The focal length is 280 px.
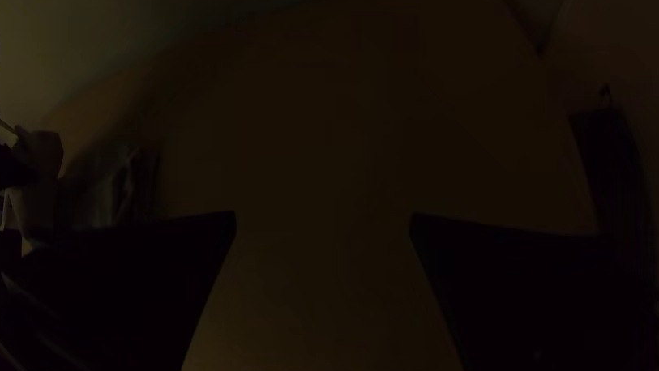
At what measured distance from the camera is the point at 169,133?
0.353 m

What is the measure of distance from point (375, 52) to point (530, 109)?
21.3 cm

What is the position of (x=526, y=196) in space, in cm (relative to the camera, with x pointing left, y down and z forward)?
(-21.0, 1.9, 24.5)

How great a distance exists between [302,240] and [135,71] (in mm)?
473

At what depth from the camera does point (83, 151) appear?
397 millimetres

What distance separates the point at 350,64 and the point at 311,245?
0.726ft

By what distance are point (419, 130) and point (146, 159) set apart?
0.374 m

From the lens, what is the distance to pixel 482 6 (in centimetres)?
31.4

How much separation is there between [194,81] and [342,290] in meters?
0.358

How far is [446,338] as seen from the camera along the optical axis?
22.8 centimetres

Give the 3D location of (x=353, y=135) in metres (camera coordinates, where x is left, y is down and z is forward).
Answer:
(-0.026, -0.054, 0.300)

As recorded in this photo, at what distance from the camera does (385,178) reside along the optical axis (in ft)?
0.922

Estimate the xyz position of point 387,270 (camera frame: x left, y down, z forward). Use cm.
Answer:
(-5.6, 8.3, 25.8)

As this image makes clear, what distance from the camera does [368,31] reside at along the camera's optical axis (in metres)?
0.334

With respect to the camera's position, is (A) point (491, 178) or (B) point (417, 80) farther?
(B) point (417, 80)

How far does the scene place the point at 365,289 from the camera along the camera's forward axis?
0.257m

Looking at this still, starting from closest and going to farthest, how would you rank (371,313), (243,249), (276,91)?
(371,313) < (243,249) < (276,91)

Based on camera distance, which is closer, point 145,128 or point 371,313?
point 371,313

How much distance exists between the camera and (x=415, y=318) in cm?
24.0

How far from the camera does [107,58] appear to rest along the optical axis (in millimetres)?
416

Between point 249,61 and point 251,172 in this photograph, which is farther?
point 249,61

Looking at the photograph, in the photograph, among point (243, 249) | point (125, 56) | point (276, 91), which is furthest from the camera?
point (125, 56)

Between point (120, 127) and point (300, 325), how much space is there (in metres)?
0.433
